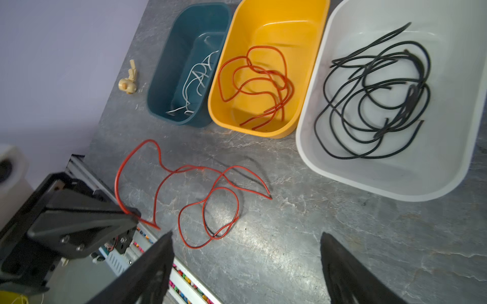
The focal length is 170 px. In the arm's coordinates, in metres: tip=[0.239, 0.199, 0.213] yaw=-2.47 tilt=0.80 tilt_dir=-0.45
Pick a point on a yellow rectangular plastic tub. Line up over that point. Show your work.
Yellow rectangular plastic tub: at (284, 24)
Where the gripper would land: (295, 207)
Gap right in the image ≈ 0.003 m
Gap up in the image ≈ 0.323 m
Image right, in the arm's axes = (cos(yaw), sin(yaw)) = (cos(-2.47), sin(-2.47)) = (-0.783, -0.622)
Image up, in the arm's axes = (-sin(yaw), cos(yaw)) = (0.622, -0.783)
Move = gap right × image right + gap up × image up = 0.003 × (-0.783, -0.622) + 0.323 × (0.622, -0.783) = (0.199, -0.255) m
Target = tip + move = (0.239, 0.199) + (0.199, -0.255) = (0.438, -0.056) m
Distance to move = √(0.199² + (-0.255)²) = 0.323 m
Lined up before moving (within 0.02 m)? 0.323 ≥ 0.02, so no
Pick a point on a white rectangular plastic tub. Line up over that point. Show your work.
White rectangular plastic tub: at (421, 173)
Where the gripper would land: (295, 207)
Gap right in the image ≈ 0.156 m
Gap up in the image ≈ 0.043 m
Image right, in the arm's axes = (cos(yaw), sin(yaw)) = (cos(-2.47), sin(-2.47)) = (-0.783, -0.622)
Image up, in the arm's axes = (-sin(yaw), cos(yaw)) = (0.622, -0.783)
Move = gap right × image right + gap up × image up = 0.156 × (-0.783, -0.622) + 0.043 × (0.622, -0.783) = (-0.095, -0.131) m
Target = tip + move = (0.239, 0.199) + (-0.095, -0.131) = (0.144, 0.068) m
Distance to move = √((-0.095)² + (-0.131)²) = 0.162 m
Lined up before moving (within 0.02 m)? 0.162 ≥ 0.02, so no
